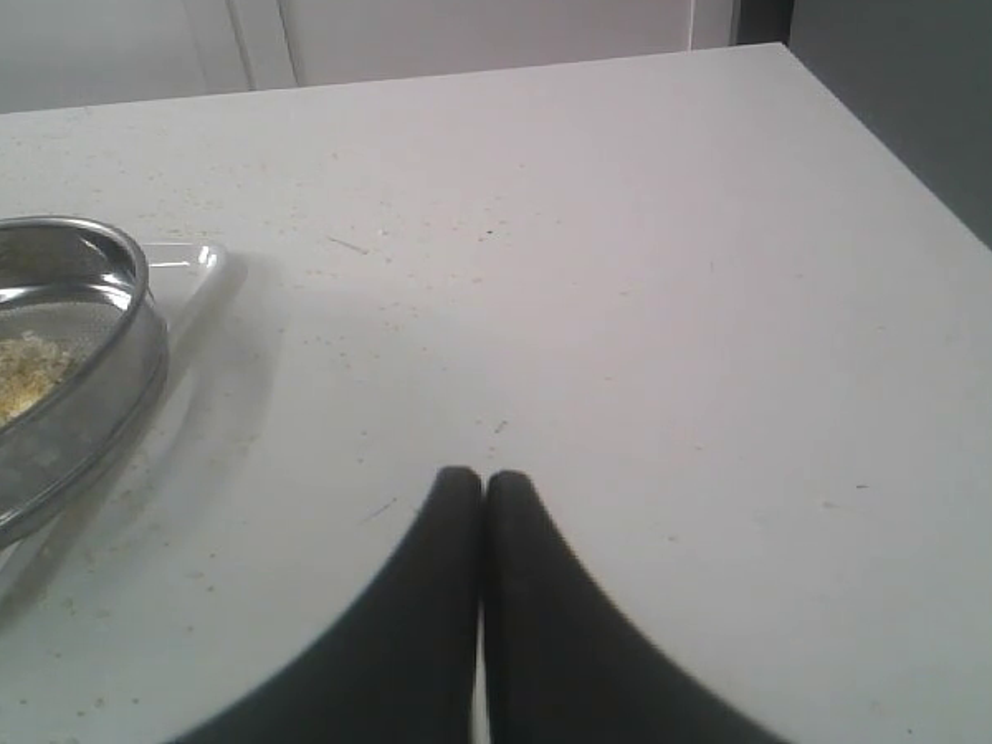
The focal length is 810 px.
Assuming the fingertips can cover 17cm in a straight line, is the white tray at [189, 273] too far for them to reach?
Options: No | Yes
Yes
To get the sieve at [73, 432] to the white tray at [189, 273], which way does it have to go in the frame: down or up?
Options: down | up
up
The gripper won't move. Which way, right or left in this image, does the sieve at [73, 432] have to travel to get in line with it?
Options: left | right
right
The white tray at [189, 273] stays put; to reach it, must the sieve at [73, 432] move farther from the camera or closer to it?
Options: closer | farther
farther
